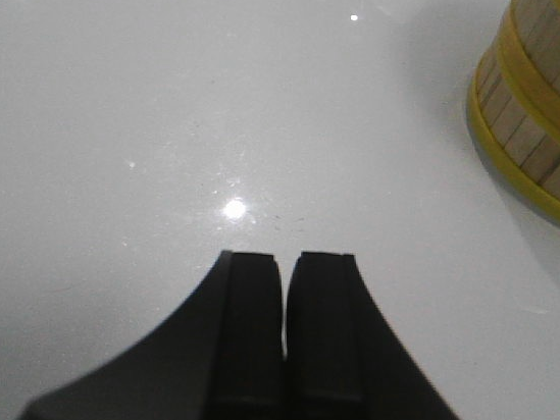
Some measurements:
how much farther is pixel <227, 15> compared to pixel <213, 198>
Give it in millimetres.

Around 100 mm deeper.

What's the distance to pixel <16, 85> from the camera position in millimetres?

About 359 mm.

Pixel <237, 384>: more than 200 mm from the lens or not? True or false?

false

